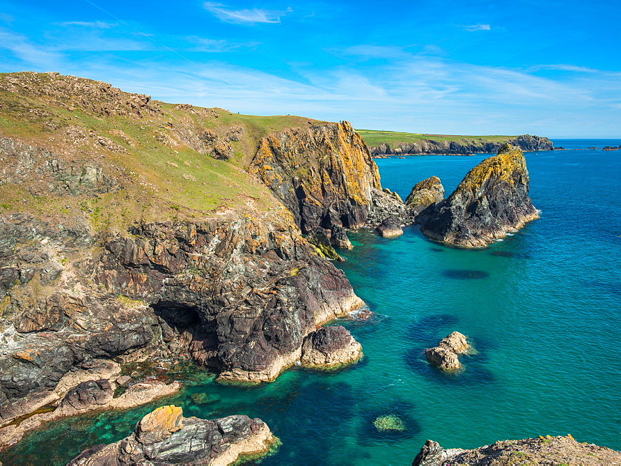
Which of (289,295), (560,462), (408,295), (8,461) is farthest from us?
(408,295)

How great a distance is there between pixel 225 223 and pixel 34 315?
2251cm

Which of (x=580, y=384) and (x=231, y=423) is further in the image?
(x=580, y=384)

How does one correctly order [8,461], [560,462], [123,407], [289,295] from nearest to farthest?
[560,462], [8,461], [123,407], [289,295]

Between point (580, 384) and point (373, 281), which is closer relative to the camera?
point (580, 384)

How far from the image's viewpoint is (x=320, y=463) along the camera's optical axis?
30.3 m

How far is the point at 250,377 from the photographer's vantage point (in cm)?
4128

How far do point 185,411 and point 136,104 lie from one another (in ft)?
194

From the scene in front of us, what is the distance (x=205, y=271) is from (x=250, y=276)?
18.8 feet

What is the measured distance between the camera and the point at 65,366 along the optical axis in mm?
39355

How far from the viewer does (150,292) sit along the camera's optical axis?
45.8 meters

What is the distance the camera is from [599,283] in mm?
62267

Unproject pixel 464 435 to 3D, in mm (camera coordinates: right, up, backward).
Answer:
(13788, -18042, -32792)

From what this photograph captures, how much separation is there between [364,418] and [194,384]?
18.5 meters

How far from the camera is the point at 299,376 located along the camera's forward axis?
42249mm

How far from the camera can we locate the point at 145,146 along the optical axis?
6380cm

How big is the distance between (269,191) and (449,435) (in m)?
53.5

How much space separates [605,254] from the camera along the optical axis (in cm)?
7550

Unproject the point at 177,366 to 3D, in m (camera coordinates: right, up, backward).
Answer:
(-15.33, -15.42, -43.67)

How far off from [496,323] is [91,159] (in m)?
61.2

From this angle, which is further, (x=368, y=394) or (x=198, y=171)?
(x=198, y=171)

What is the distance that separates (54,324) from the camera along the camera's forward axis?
1571 inches

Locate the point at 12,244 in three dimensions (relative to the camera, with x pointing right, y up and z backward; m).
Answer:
(-32.24, -1.29, -41.41)
